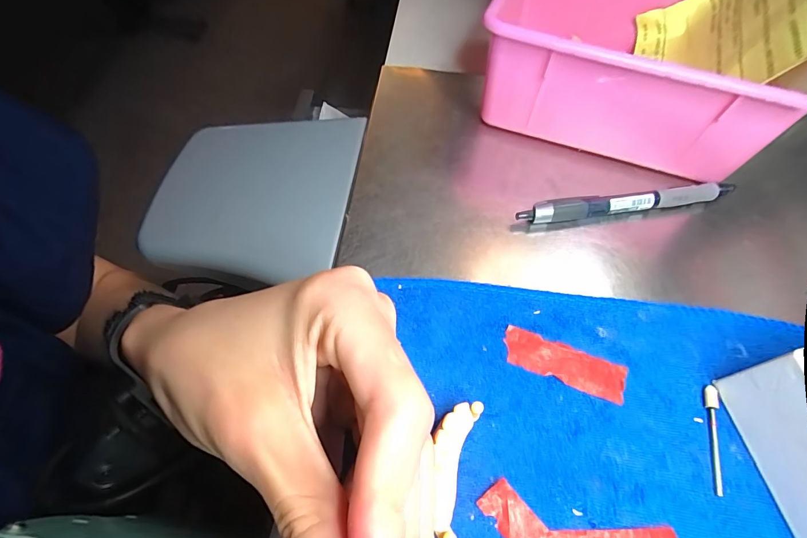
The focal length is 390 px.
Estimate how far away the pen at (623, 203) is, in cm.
23.3
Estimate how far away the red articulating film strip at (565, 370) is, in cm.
18.6
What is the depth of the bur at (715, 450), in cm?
17.1
